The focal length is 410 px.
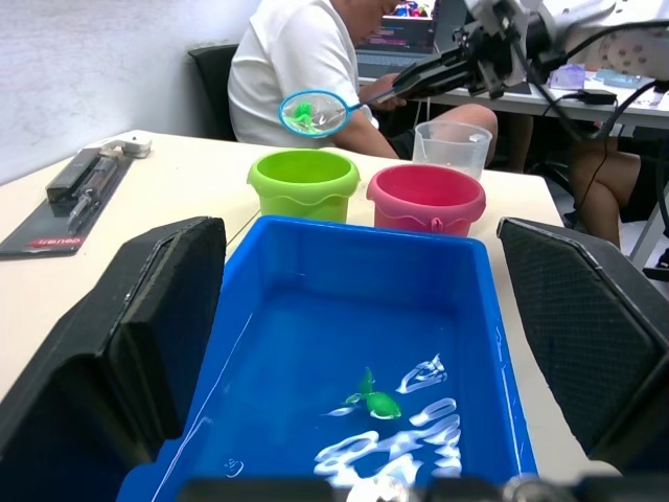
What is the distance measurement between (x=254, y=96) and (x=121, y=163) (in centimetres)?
34.3

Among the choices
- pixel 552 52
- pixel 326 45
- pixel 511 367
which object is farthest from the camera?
pixel 326 45

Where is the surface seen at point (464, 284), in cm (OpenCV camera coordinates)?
(10.2, 2.9, 32.5)

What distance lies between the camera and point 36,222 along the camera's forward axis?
0.50m

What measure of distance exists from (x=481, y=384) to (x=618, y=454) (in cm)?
18.3

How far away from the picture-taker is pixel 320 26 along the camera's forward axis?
0.85 metres

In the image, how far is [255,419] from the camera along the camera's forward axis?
0.26m

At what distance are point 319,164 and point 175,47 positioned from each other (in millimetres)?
644

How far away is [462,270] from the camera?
331 mm

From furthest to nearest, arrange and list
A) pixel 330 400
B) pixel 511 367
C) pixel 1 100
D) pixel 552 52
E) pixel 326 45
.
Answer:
1. pixel 326 45
2. pixel 1 100
3. pixel 552 52
4. pixel 330 400
5. pixel 511 367

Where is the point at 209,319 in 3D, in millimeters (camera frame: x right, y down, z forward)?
(-26, 15, 86)

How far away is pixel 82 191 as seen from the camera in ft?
1.79

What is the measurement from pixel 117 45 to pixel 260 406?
78.7cm

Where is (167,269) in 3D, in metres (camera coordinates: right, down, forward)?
(-0.027, 0.003, 0.066)

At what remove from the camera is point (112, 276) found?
0.07 m

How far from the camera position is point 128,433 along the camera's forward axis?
6.2 centimetres

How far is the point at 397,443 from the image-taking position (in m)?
0.25

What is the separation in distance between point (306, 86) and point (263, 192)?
1.781 feet

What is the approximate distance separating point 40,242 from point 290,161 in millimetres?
297

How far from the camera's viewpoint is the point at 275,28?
0.86 m

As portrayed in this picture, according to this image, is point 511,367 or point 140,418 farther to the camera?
point 511,367

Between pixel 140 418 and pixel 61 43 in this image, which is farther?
pixel 61 43

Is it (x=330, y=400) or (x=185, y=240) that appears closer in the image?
(x=185, y=240)
